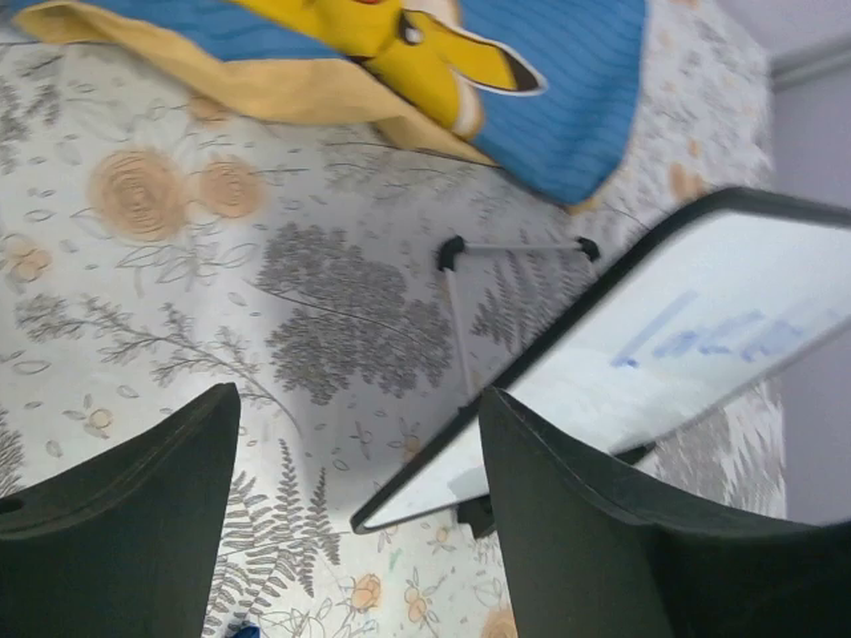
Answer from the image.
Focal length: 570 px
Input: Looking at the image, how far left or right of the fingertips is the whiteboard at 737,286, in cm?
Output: About 12.4 centimetres right.
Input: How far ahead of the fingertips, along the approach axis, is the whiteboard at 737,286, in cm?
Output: It's 4.9 centimetres.
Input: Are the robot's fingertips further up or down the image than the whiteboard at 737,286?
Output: The robot's fingertips are further down in the image.
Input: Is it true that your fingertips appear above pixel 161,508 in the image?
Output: Yes.
